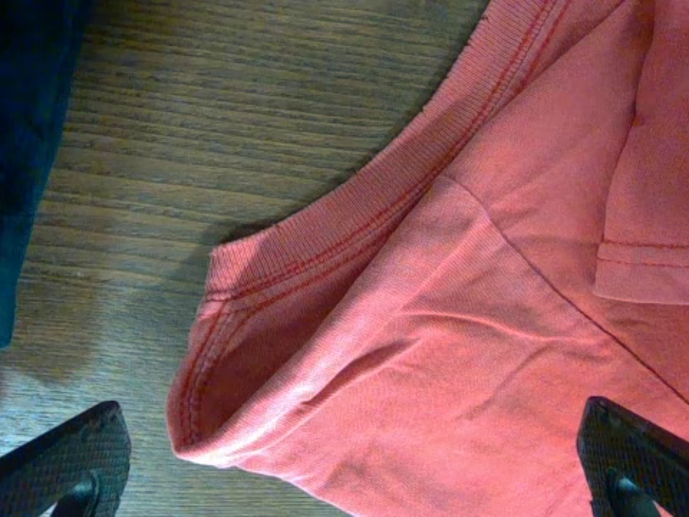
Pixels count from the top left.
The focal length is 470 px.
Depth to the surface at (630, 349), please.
Estimated at 17.2 centimeters.
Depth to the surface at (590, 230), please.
Estimated at 16.1 centimeters.
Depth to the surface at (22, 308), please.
Estimated at 15.2 centimeters.
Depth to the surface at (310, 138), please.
Estimated at 14.9 centimeters.
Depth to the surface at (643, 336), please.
Estimated at 17.1 centimeters.
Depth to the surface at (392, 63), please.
Estimated at 14.6 centimeters.
